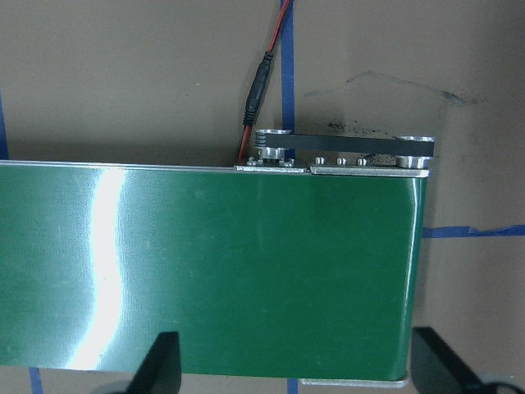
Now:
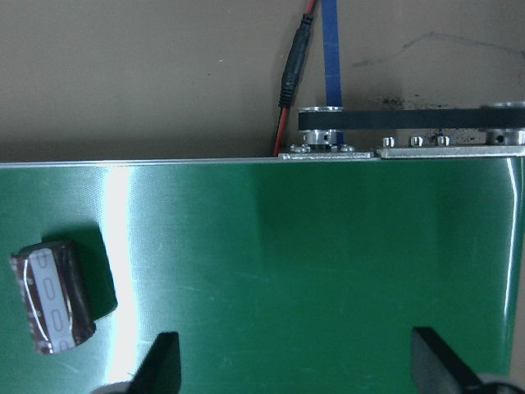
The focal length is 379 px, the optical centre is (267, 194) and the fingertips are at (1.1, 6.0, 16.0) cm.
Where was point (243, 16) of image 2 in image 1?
[217, 49]
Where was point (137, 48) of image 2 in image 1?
[128, 70]
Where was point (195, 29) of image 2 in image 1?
[177, 57]
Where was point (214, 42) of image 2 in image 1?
[192, 69]
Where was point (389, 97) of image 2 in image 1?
[333, 121]
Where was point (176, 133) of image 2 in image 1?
[160, 141]
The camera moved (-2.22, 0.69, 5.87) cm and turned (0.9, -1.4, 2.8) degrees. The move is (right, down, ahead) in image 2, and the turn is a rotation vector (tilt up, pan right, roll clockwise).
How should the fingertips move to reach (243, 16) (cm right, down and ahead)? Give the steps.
Same point in image 1: (217, 49)
Lens distortion: small
Without the rotation = (217, 49) rotated by (-0.9, 1.4, -2.8) degrees = (220, 59)
Disparity in y = 59 - 16 = 43 px
Pixels from centre = 59 - 194 = -135 px
Depth = (focal length × move down - pixels from centre × move ahead) / disparity = (379 × 0.69 - (-135) × 5.87) / 43 = (261.51 - (-792.45)) / 43 = 1053.96 / 43 = 24.5 cm
Right of the camera = (x - centre x) × depth / focal length = (243 - 267) × 24.5 / 379 = -1.6 cm
Down from the camera = (y - centre y) × depth / focal length = (16 - 194) × 24.5 / 379 = -11.5 cm
Offset = (right, down, depth) - fingertips = (-1.6, -11.5, 24.5) - (1.1, 6.0, 16.0) = (-2.7, -17.5, 8.5) cm
Between the fingers? no
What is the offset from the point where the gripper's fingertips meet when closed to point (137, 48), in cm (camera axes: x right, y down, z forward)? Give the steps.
Same point in image 1: (128, 70)
Lens distortion: small
Without the rotation = (128, 70) rotated by (-0.9, 1.4, -2.8) degrees = (133, 84)
Disparity in y = 84 - 48 = 36 px
Pixels from centre = 84 - 194 = -110 px
Depth = (focal length × move down - pixels from centre × move ahead) / disparity = (379 × 0.69 - (-110) × 5.87) / 36 = (261.51 - (-645.7)) / 36 = 907.21 / 36 = 25.2 cm
Right of the camera = (x - centre x) × depth / focal length = (137 - 267) × 25.2 / 379 = -8.6 cm
Down from the camera = (y - centre y) × depth / focal length = (48 - 194) × 25.2 / 379 = -9.7 cm
Offset = (right, down, depth) - fingertips = (-8.6, -9.7, 25.2) - (1.1, 6.0, 16.0) = (-9.7, -15.7, 9.2) cm
Between the fingers? no
